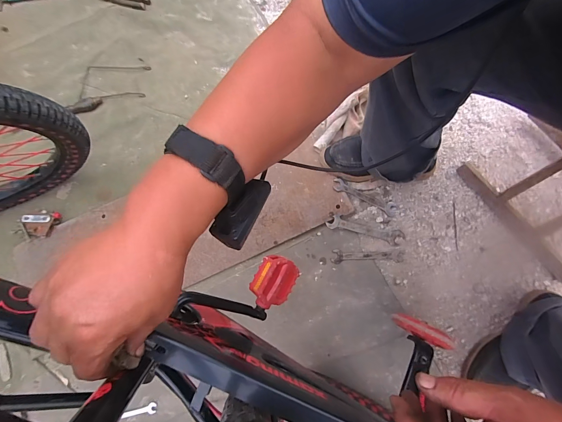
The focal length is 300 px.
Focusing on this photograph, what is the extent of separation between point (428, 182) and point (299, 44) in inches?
23.32

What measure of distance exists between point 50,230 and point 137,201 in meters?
0.61

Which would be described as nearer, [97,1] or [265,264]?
[265,264]

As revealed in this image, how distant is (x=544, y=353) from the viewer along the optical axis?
464 millimetres

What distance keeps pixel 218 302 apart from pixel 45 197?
588 millimetres

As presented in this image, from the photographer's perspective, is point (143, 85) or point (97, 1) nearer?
point (143, 85)

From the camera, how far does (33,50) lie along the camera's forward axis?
84.5 centimetres

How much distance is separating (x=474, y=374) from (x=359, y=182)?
43.9cm

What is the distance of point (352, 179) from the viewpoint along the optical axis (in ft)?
2.27

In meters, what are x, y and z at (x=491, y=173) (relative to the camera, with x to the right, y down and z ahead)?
(0.504, -0.090, 0.705)

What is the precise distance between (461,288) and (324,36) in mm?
632

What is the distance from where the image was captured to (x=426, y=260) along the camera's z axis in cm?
65.6

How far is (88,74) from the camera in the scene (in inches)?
32.17

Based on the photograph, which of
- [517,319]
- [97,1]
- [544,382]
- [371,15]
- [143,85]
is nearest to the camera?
[371,15]

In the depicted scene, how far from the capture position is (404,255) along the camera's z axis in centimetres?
65.6

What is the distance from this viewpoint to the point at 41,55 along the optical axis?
32.79 inches

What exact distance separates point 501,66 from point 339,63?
215 millimetres

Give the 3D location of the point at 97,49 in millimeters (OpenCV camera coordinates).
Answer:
(-518, -453, 834)

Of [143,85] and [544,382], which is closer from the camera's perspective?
[544,382]

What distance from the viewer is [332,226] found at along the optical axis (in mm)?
658

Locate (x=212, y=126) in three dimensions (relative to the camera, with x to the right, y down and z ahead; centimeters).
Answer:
(-5.1, -6.4, 22.3)

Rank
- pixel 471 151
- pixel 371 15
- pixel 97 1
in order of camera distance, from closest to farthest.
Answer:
pixel 371 15, pixel 471 151, pixel 97 1

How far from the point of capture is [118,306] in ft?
0.68
